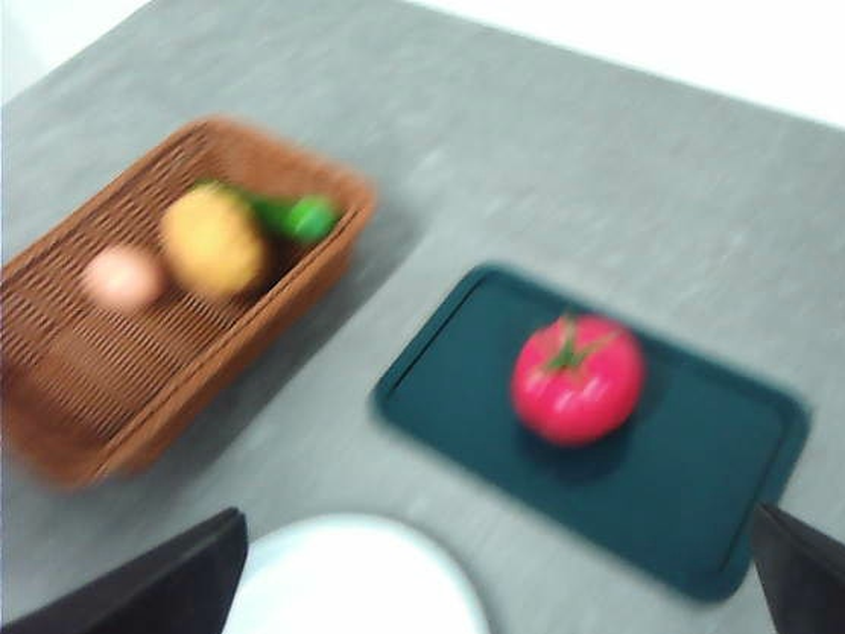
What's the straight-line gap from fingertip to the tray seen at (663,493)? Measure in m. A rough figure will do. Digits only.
0.33
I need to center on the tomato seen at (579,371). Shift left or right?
right
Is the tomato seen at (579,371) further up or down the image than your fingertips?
Up
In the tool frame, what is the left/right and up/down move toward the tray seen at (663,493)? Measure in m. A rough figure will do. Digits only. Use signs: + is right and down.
0.10, 0.16
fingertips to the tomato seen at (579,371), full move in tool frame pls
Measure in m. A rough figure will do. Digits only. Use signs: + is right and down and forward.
0.05, 0.08, 0.27
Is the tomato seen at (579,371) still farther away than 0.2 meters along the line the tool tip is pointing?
Yes
